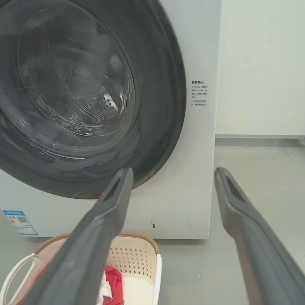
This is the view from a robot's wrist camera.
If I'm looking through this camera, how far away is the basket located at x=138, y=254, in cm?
It's roughly 51 centimeters from the lens.
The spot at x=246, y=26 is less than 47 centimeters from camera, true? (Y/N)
N.
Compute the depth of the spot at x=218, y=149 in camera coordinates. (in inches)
It's roughly 44 inches from the lens.
